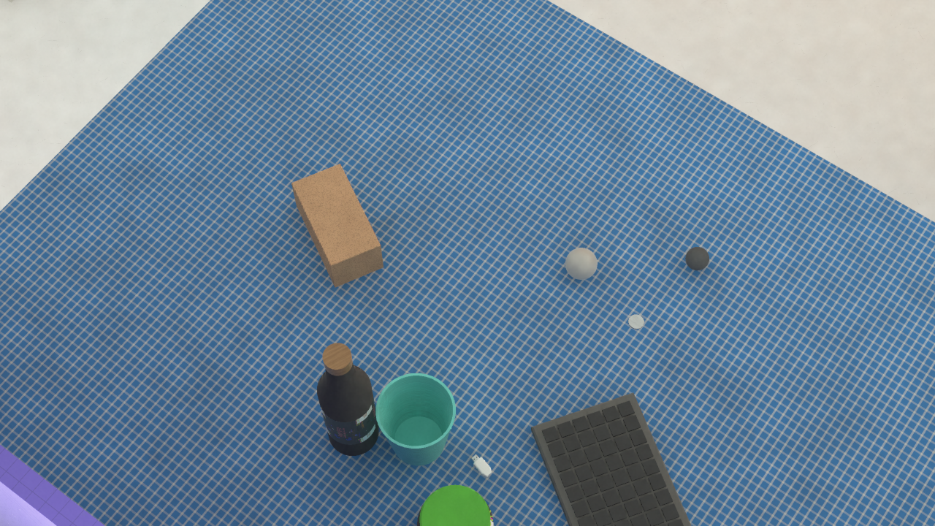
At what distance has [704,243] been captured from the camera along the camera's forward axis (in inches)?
68.85

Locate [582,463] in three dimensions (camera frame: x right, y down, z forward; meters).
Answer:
(0.133, 0.232, 1.601)

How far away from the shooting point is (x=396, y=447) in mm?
1548

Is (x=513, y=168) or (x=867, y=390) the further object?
(x=513, y=168)

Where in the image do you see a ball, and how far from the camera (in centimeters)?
(581, 264), 169.4 centimeters

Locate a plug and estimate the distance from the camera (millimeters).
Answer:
(481, 466), 1609 millimeters

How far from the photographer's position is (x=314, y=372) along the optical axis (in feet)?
5.482

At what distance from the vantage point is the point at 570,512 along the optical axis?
5.178 feet

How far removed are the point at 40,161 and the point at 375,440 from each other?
1.384m

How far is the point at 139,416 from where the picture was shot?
64.78 inches

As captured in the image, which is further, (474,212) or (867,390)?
(474,212)

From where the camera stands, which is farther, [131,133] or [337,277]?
[131,133]

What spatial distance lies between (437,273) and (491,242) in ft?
0.266

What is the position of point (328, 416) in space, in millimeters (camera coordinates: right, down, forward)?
(-153, 168, 1521)

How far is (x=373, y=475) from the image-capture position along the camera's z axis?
5.291 feet

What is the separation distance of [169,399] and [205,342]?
0.083 m

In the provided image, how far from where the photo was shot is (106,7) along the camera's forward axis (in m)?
2.894

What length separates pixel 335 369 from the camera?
4.671 ft

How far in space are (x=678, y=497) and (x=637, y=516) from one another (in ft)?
0.177
